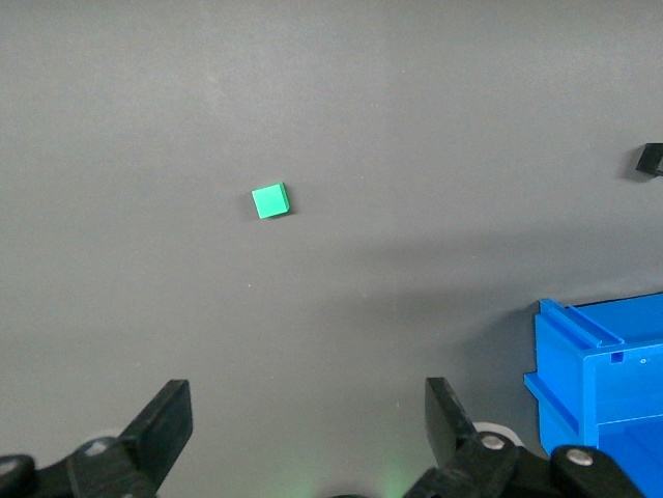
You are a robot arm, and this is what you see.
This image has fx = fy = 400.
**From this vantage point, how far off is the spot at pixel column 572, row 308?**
0.531 m

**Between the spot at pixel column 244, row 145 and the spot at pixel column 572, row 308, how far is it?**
0.479 m

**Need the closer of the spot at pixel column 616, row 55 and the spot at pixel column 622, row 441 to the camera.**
the spot at pixel column 616, row 55

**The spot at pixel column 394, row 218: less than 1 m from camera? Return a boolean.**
true

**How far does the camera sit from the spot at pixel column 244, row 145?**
0.508 m

